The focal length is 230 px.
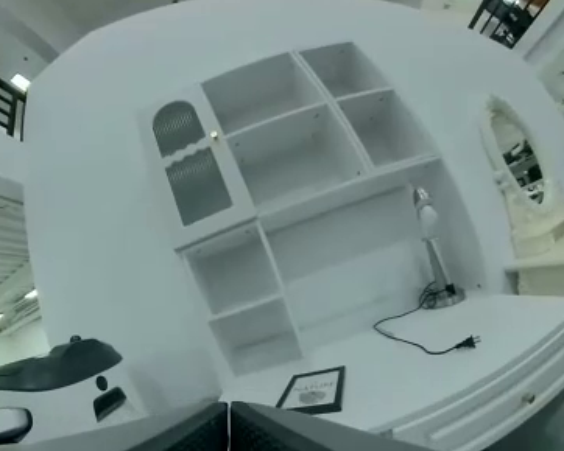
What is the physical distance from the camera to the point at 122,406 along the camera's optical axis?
0.513m

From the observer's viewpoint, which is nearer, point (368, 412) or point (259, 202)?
point (368, 412)

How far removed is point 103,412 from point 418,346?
0.942m

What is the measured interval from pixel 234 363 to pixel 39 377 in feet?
2.104

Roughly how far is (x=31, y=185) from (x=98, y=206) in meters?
0.772

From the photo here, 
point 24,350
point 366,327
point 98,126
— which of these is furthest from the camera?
point 24,350

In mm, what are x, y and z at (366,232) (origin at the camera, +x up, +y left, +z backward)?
(-20, -348, -981)

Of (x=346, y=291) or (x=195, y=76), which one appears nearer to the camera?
(x=346, y=291)

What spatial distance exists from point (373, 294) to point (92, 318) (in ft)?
4.423

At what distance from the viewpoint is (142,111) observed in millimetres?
866

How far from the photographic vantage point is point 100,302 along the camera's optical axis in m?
0.910

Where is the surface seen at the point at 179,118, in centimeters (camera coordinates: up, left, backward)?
(42.4, 36.5, -84.3)

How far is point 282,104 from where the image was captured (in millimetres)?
1113

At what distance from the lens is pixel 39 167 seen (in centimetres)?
114.2

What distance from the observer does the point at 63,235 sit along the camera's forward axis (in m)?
1.006

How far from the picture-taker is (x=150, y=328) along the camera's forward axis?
2.885 feet

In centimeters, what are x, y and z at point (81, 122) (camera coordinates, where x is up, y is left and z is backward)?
(76.4, 122.6, -119.3)

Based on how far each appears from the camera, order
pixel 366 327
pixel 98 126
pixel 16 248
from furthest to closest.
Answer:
1. pixel 16 248
2. pixel 98 126
3. pixel 366 327

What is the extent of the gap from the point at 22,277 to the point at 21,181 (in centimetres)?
251.7

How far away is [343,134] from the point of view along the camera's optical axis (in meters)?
0.845

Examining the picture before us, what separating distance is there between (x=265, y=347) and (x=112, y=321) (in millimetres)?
770

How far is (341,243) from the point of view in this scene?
96.8cm

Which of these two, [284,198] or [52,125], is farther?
[52,125]
